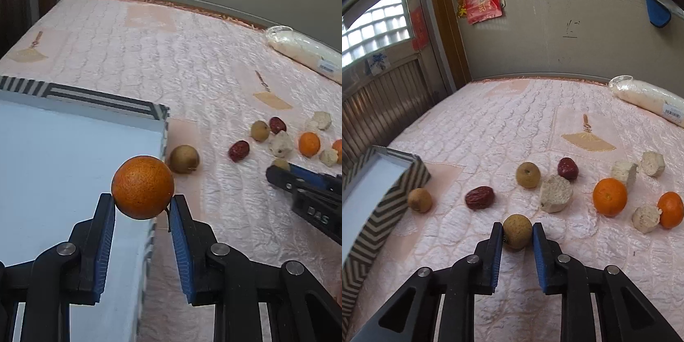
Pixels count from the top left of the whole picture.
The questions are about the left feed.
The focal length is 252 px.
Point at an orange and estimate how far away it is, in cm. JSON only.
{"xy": [143, 187], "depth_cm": 12.0}
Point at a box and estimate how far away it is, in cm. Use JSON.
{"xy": [1, 170], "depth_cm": 20.7}
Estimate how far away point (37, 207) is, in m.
0.192
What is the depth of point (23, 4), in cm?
57.8
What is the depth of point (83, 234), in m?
0.092
